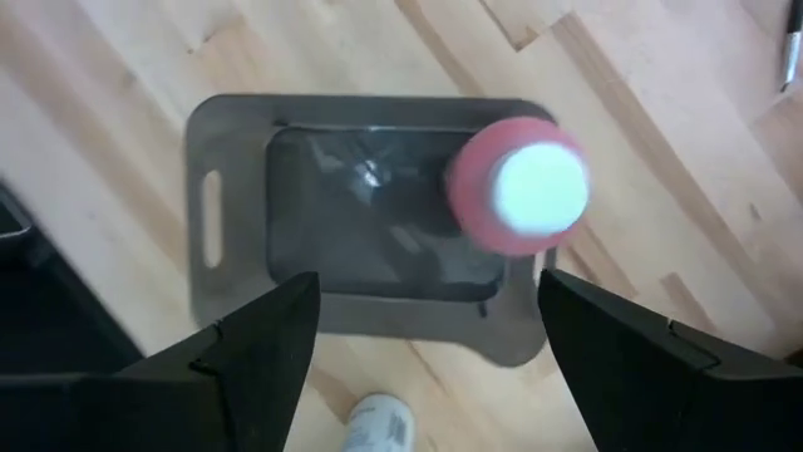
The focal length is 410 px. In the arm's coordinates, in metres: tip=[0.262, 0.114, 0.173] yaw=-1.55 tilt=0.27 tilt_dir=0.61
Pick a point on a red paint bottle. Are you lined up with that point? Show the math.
Red paint bottle: pixel (510, 188)
Spot straight below the gripper: (455, 217)
Error right in the picture ≈ 0.020 m
Error up in the picture ≈ 0.028 m
Picture right, in the arm's axes = (cos(yaw), sin(yaw)) = (cos(-1.55), sin(-1.55)) = (0.021, -1.000)
Picture up, in the arm's axes = (-sin(yaw), cos(yaw)) = (1.000, 0.021)
Move = error right × picture right + error up × picture up = 0.020 × (0.021, -1.000) + 0.028 × (1.000, 0.021) = (0.028, -0.019) m
Goal = tip + move = (0.262, 0.114) + (0.028, -0.019) = (0.290, 0.095) m
Distance to move = √(0.028² + (-0.019)²) = 0.034 m
Lined up (within 0.02 m)? 0.034 ≥ 0.02, so no
